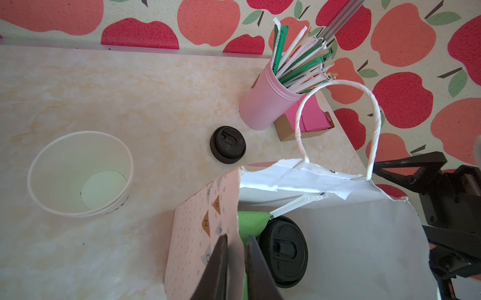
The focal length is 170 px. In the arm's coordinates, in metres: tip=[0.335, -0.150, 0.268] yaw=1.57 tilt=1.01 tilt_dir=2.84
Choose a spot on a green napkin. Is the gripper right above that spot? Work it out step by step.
Green napkin: at (251, 223)
Going straight down, the gripper lands at: (237, 241)
Error right in the image ~ 0.076 m
Error up in the image ~ 0.018 m
Image right, in the arm's axes = (cos(yaw), sin(yaw)) = (cos(1.57), sin(1.57)) = (0.001, 1.000)
Image up, in the arm's axes = (-sin(yaw), cos(yaw)) = (-1.000, 0.001)
Move = error right * image right + error up * image up = 0.076 * (0.001, 1.000) + 0.018 * (-1.000, 0.001) = (-0.018, 0.076) m
Target = tip + move = (0.335, -0.150) + (-0.018, 0.076) = (0.317, -0.074) m
Distance to move = sqrt((-0.018)**2 + 0.076**2) = 0.078 m
Lined up (within 0.02 m)? 0.078 >= 0.02, so no
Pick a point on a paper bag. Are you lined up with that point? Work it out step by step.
Paper bag: at (197, 233)
Going straight down, the gripper lands at: (237, 241)
Error right in the image ~ -0.008 m
Error up in the image ~ 0.005 m
Image right, in the arm's axes = (cos(yaw), sin(yaw)) = (cos(1.57), sin(1.57)) = (0.001, 1.000)
Image up, in the arm's axes = (-sin(yaw), cos(yaw)) = (-1.000, 0.001)
Move = error right * image right + error up * image up = -0.008 * (0.001, 1.000) + 0.005 * (-1.000, 0.001) = (-0.005, -0.008) m
Target = tip + move = (0.335, -0.150) + (-0.005, -0.008) = (0.330, -0.158) m
Distance to move = sqrt((-0.005)**2 + (-0.008)**2) = 0.009 m
Lined up (within 0.02 m)? 0.009 < 0.02, so yes
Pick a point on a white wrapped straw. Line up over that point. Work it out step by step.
White wrapped straw: at (299, 202)
Going straight down, the gripper lands at: (237, 241)
Error right in the image ~ 0.122 m
Error up in the image ~ 0.040 m
Image right, in the arm's axes = (cos(yaw), sin(yaw)) = (cos(1.57), sin(1.57)) = (0.001, 1.000)
Image up, in the arm's axes = (-sin(yaw), cos(yaw)) = (-1.000, 0.001)
Move = error right * image right + error up * image up = 0.122 * (0.001, 1.000) + 0.040 * (-1.000, 0.001) = (-0.040, 0.122) m
Target = tip + move = (0.335, -0.150) + (-0.040, 0.122) = (0.295, -0.028) m
Distance to move = sqrt((-0.040)**2 + 0.122**2) = 0.128 m
Lined up before the move (within 0.02 m)? 0.128 >= 0.02, so no
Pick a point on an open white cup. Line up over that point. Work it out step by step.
Open white cup: at (80, 174)
Going straight down, the gripper lands at: (237, 241)
Error right in the image ~ -0.150 m
Error up in the image ~ 0.078 m
Image right, in the arm's axes = (cos(yaw), sin(yaw)) = (cos(1.57), sin(1.57)) = (0.001, 1.000)
Image up, in the arm's axes = (-sin(yaw), cos(yaw)) = (-1.000, 0.001)
Move = error right * image right + error up * image up = -0.150 * (0.001, 1.000) + 0.078 * (-1.000, 0.001) = (-0.078, -0.150) m
Target = tip + move = (0.335, -0.150) + (-0.078, -0.150) = (0.257, -0.300) m
Distance to move = sqrt((-0.078)**2 + (-0.150)**2) = 0.169 m
Lined up before the move (within 0.02 m)? 0.169 >= 0.02, so no
